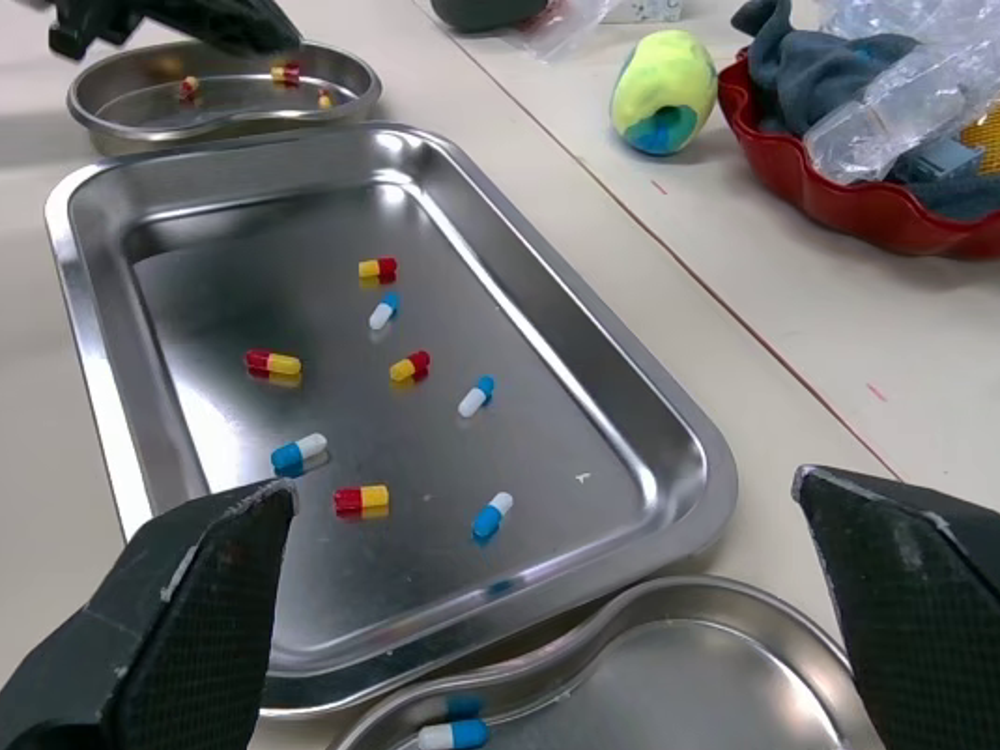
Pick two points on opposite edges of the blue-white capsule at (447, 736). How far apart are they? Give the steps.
Real size ≈ 2.0 cm
Edges: (417, 739), (488, 733)
Apparent size = √((488 - 417)² + (739 - 733)²) = 71 px
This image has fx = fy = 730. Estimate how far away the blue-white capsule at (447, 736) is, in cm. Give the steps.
Depth = focal length · real size / apparent size = 730 · 2.0 / 71 = 20.6 cm
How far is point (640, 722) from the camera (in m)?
0.22
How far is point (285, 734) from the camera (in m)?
0.21
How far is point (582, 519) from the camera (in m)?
0.27
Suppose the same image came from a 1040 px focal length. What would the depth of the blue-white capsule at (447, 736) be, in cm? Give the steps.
Depth = focal length · real size / apparent size = 1040 · 2.0 / 71 = 29.3 cm
